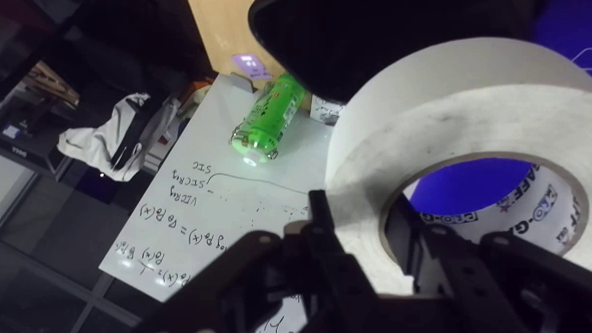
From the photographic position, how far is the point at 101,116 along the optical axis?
205.6 cm

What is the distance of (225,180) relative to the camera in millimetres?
781

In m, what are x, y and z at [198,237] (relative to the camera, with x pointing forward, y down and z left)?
(0.742, 0.146, 0.201)

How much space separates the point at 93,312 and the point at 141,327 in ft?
8.66

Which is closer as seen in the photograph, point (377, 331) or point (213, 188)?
point (377, 331)

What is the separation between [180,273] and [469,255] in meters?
0.70

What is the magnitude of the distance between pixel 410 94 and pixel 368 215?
0.178 feet

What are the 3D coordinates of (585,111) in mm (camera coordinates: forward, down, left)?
(112, -17, -89)

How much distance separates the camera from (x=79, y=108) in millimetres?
2072

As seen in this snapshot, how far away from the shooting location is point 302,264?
0.12 metres

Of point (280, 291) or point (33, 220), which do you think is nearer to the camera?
point (280, 291)

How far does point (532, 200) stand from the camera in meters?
0.17

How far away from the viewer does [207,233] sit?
74.4 centimetres

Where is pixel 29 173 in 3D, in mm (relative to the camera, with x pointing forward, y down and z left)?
(2454, 47, 1817)

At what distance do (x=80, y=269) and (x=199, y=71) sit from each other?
4.875 feet

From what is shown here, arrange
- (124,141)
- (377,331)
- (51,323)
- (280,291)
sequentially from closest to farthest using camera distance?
(377,331)
(280,291)
(124,141)
(51,323)

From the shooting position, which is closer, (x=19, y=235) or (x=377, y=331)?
(x=377, y=331)

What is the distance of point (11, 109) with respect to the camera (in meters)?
2.27

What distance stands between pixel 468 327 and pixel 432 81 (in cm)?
7.9

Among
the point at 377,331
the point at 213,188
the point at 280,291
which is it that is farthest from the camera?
the point at 213,188

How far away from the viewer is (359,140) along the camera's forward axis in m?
0.13

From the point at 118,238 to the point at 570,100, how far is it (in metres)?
0.80

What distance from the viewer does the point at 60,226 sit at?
7.839ft
